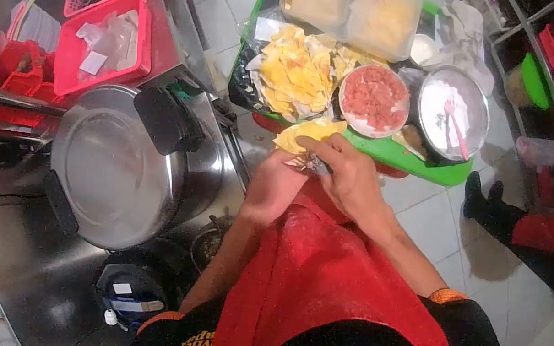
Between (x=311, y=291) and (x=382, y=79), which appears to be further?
(x=382, y=79)

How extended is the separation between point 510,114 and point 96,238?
2.251 meters

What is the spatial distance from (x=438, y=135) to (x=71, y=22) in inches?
43.66

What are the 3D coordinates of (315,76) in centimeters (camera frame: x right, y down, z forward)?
(8.6, -21.1, 58.9)

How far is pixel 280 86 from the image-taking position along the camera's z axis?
60.7 centimetres

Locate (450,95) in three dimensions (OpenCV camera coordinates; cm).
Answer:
(46.8, -20.1, 63.1)

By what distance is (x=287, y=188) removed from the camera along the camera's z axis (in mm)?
431

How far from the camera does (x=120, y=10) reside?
1.959ft

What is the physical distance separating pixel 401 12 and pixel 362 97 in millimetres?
248

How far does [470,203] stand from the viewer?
4.727 ft

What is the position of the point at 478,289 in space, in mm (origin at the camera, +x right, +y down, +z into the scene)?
(1454, 849, 1506)

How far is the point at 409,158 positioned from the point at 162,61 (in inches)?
26.74

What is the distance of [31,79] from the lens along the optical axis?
49.9 cm

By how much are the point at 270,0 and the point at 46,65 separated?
2.194 feet

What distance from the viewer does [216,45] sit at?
4.614ft

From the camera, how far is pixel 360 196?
1.189 feet

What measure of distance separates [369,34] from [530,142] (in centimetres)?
111.3

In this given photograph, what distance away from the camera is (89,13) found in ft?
1.926

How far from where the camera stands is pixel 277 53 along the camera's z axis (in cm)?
61.4
